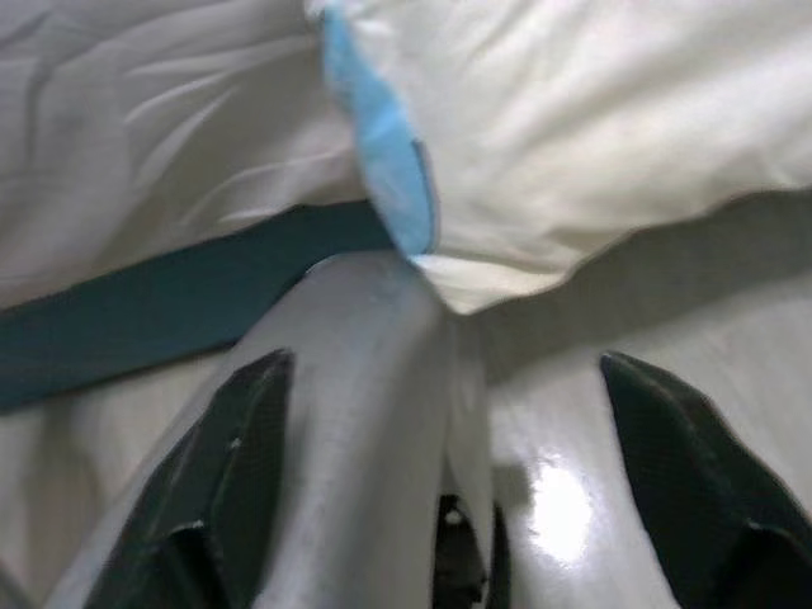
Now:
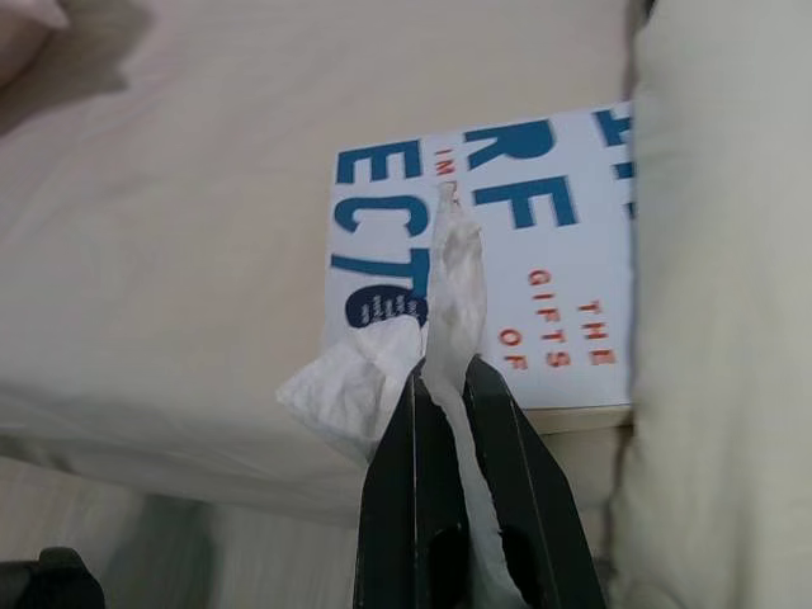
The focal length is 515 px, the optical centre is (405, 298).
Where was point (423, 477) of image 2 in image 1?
on the gripper
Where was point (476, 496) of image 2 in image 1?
moved
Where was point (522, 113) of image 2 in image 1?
out of view
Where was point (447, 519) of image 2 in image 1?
on the gripper
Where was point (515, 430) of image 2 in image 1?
on the gripper
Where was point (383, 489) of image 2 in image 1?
on the gripper
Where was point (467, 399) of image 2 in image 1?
on the gripper
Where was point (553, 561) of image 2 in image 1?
on the gripper
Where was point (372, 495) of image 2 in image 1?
on the gripper
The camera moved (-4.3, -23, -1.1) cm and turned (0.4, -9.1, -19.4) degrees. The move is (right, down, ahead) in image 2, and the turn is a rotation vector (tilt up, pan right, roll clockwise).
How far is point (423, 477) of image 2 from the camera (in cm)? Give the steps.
Match in image 1: it moves with the camera, so can't triangulate
Depth by eye: about 7.2 cm
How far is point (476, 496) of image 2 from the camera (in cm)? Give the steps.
Match in image 1: it moved, so can't triangulate
Depth by eye: about 7.0 cm
